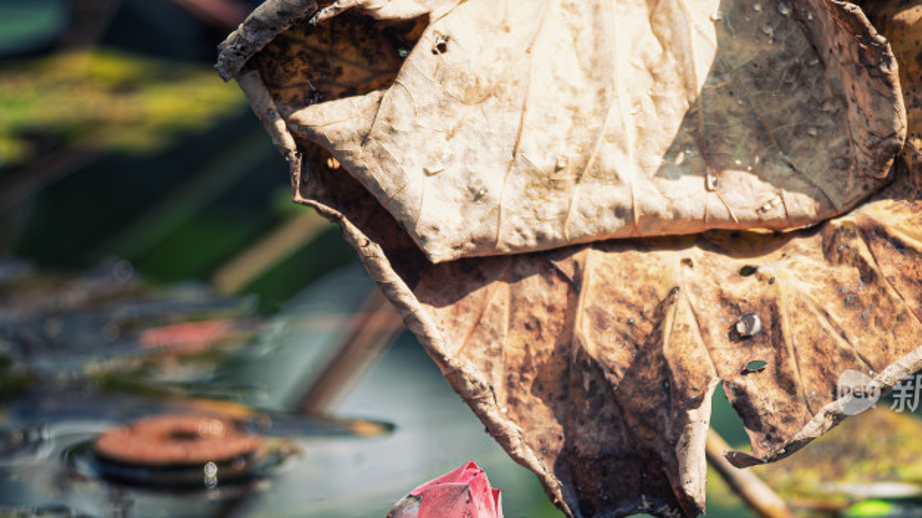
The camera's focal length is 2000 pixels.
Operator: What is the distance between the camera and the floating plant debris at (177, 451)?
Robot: 88.3 centimeters
